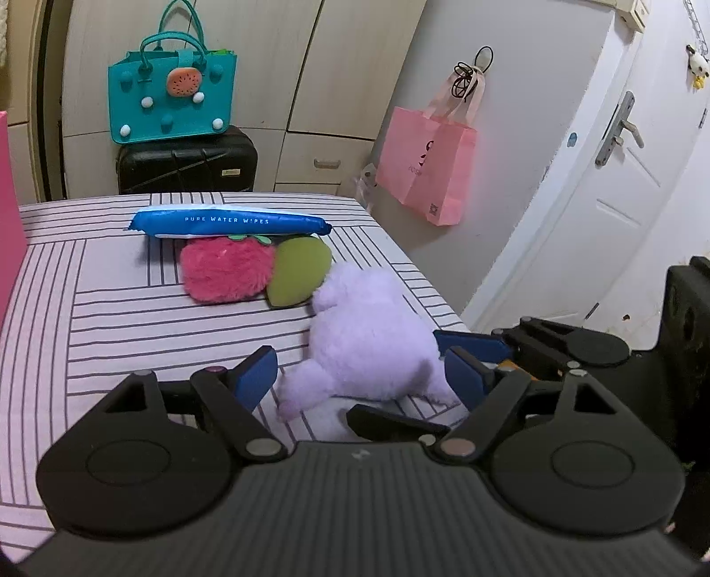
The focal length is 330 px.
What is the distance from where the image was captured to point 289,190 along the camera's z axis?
1.123m

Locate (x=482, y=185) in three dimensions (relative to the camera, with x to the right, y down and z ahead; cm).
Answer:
(30.8, -22.0, 76.3)

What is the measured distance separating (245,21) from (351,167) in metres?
0.658

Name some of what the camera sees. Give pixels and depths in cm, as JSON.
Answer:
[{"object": "purple plush", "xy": [368, 342], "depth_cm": 16.7}]

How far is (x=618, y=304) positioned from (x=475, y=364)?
160.0cm

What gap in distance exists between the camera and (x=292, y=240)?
212 millimetres

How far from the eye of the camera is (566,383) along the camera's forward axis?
84mm

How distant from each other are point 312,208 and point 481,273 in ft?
1.939

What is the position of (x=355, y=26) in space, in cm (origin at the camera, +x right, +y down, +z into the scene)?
(-0.8, -74.9, 80.1)

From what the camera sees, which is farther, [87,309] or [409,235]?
[409,235]

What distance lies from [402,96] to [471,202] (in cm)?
49.3

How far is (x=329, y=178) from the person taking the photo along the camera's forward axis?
1166 millimetres

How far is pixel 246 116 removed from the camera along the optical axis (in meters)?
0.858

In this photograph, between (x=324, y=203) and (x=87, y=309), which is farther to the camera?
(x=324, y=203)

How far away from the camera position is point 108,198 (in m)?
0.237

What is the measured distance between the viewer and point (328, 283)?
211mm

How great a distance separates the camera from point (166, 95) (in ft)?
1.838

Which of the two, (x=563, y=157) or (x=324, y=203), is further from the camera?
(x=563, y=157)
